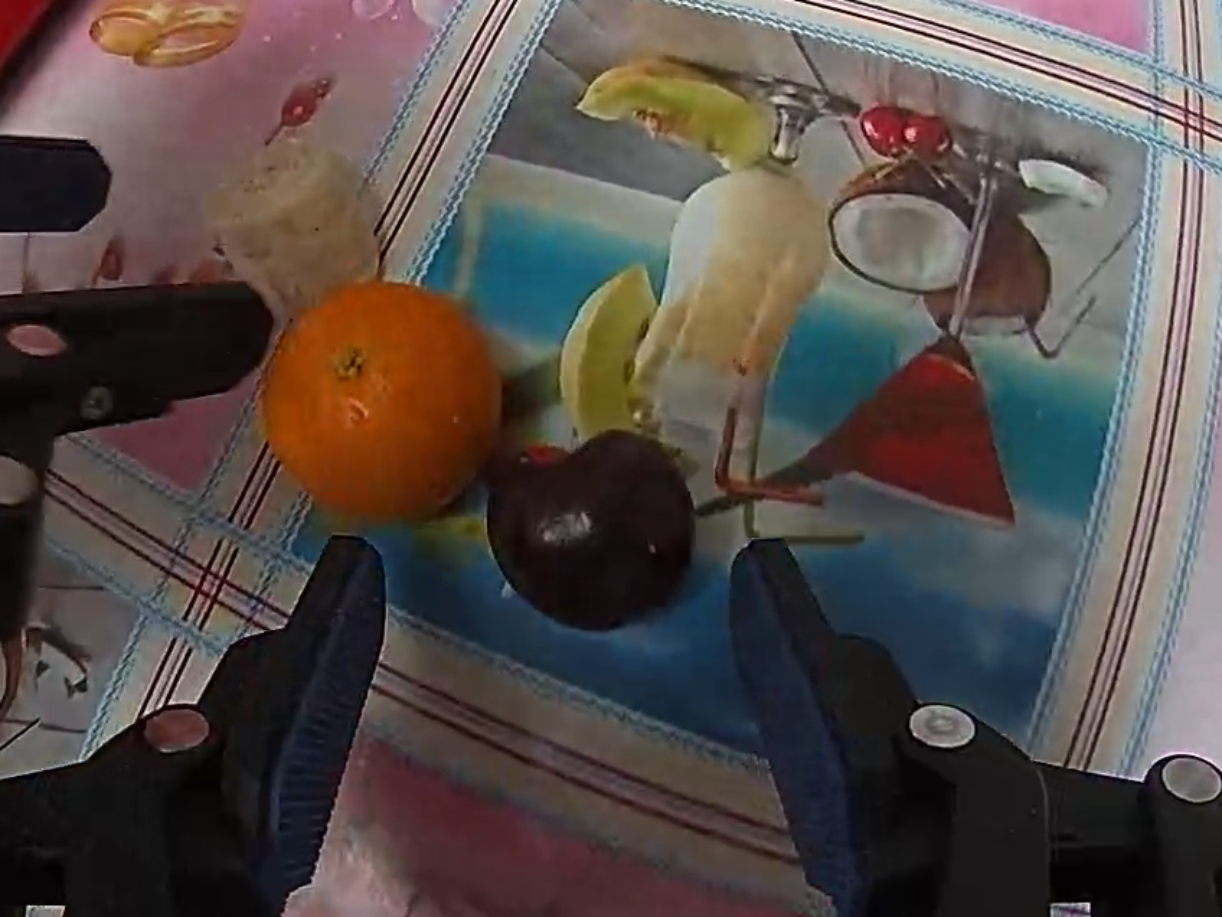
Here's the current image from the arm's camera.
Input: Before I do anything, I need to know how wide the dark plum near [591, 526] is.
Output: Somewhere near 0.029m.
Input: How far does the camera sit from the dark plum near [591, 526]?
Output: Roughly 0.115m.
